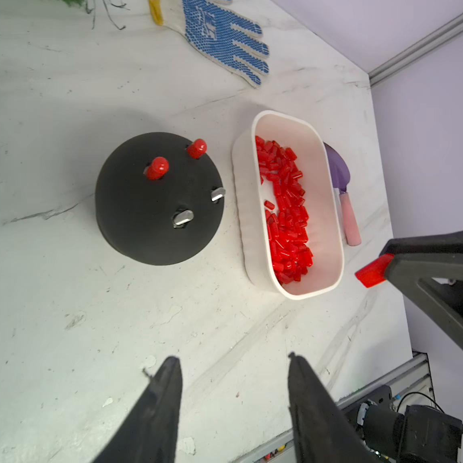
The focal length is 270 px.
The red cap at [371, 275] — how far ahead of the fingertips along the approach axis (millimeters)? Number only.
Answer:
65
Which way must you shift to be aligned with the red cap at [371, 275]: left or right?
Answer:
right
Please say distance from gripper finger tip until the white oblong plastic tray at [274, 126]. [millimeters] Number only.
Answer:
375
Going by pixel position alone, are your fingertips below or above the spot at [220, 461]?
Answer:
above
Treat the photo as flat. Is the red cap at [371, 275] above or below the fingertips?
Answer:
above
